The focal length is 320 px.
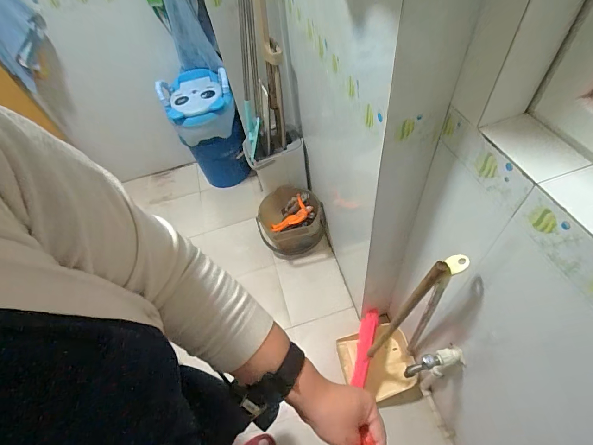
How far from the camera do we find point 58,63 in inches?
58.46

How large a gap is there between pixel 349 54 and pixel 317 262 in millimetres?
860

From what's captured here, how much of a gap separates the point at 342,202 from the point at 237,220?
660 mm

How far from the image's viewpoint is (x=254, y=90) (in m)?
1.228

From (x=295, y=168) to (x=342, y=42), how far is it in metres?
0.592

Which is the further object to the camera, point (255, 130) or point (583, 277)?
point (255, 130)

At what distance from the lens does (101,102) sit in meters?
1.537

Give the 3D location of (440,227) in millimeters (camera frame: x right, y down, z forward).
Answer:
(335, 10, 745)

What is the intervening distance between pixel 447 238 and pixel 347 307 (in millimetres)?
626

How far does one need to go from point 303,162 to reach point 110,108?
3.268 feet

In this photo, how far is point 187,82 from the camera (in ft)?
4.363

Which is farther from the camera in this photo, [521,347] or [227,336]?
[521,347]

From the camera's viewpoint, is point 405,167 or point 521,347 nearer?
point 405,167

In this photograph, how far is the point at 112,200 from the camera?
0.919 ft

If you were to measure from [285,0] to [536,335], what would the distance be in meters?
0.980

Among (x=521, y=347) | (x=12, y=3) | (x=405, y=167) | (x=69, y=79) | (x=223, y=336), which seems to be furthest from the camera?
(x=69, y=79)

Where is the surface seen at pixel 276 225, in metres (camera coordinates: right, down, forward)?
(-0.091, 0.014, 1.457)

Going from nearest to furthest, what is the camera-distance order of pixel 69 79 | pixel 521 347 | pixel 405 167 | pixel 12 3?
pixel 405 167 < pixel 521 347 < pixel 12 3 < pixel 69 79

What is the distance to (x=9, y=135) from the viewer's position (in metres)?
0.196

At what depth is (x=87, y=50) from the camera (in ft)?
4.500

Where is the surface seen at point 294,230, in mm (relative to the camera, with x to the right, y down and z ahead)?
(-6, 31, 1293)

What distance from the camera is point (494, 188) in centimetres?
46.5

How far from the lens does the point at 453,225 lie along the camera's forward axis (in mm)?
721
